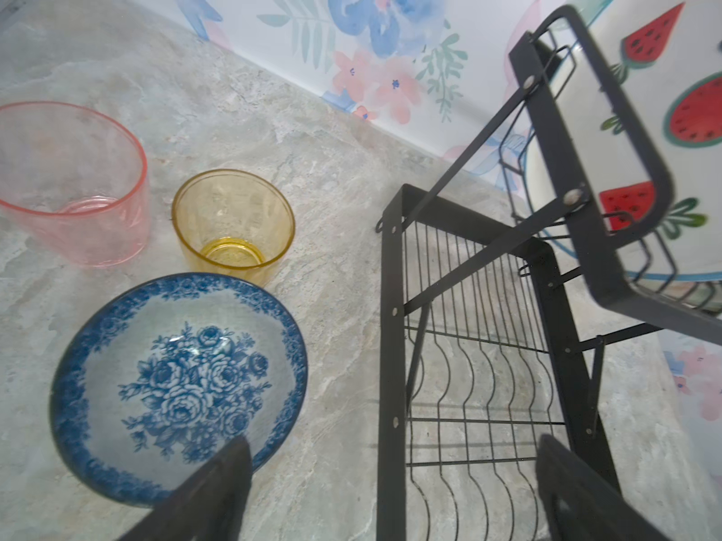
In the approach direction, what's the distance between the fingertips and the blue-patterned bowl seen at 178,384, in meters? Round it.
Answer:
0.09 m.
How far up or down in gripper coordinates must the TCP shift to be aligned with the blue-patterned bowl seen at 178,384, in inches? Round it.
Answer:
Down: 2 in.
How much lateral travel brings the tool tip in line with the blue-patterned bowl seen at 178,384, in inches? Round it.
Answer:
Left: 5 in.
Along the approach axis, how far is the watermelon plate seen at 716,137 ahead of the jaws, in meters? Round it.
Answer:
0.11 m.
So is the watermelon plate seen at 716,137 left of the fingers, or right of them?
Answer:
Right.
